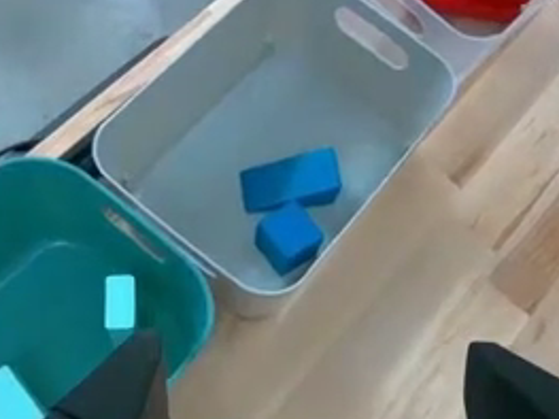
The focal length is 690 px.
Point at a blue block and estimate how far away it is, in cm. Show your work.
Pixel: (300, 177)
Edges: (243, 190), (338, 174)
Size in pixels = √((338 − 243)² + (190 − 174)²) = 96 px
Physical size ≈ 6.3 cm
Distance from the camera = focal length × physical size ÷ size in pixels = 690 × 6.3 ÷ 96 = 45.3 cm
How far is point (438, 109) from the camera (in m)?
0.433
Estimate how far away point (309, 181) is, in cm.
45.3
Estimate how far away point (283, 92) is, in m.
0.491
